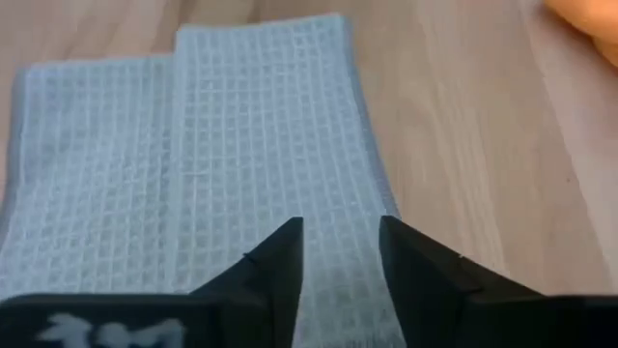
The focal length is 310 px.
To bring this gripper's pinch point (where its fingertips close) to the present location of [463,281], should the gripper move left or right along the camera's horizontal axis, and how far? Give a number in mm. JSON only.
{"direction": "right", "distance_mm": 20}

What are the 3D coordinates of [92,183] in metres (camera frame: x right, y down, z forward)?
(-0.115, 0.004, 0.164)

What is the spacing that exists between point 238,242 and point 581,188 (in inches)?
7.11

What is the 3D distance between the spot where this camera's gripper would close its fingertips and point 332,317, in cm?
5.2

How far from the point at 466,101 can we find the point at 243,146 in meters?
0.136

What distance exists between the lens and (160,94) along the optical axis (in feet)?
0.622

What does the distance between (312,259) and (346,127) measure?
3.04 inches

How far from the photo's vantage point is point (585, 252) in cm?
15.0

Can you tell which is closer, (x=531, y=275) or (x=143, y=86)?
(x=531, y=275)

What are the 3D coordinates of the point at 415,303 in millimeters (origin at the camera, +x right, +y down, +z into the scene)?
(26, 31, 77)

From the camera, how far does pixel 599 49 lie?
0.202m

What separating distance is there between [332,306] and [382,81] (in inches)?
5.28

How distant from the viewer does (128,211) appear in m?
0.158

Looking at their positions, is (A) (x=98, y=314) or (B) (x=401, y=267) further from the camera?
(B) (x=401, y=267)

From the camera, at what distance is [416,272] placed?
0.250 ft

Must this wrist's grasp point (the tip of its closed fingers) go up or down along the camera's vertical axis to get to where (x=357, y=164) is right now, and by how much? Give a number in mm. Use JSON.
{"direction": "up", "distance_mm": 24}

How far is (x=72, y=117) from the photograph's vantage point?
18.2 cm

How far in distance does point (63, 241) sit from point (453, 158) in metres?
0.205

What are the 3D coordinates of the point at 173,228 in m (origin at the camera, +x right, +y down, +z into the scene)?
(-0.067, 0.026, 0.154)

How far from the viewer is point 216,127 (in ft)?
0.588

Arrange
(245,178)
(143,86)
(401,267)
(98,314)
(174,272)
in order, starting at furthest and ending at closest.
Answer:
1. (143,86)
2. (245,178)
3. (174,272)
4. (401,267)
5. (98,314)

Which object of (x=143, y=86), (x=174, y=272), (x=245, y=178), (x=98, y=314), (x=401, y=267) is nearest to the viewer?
(x=98, y=314)

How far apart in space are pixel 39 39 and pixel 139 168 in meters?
0.133

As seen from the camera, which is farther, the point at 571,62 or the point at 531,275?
the point at 571,62

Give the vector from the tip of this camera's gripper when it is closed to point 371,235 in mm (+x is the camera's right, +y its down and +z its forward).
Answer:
(19, 11, 44)

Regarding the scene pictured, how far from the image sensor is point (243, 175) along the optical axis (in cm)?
16.7

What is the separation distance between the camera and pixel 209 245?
0.151 metres
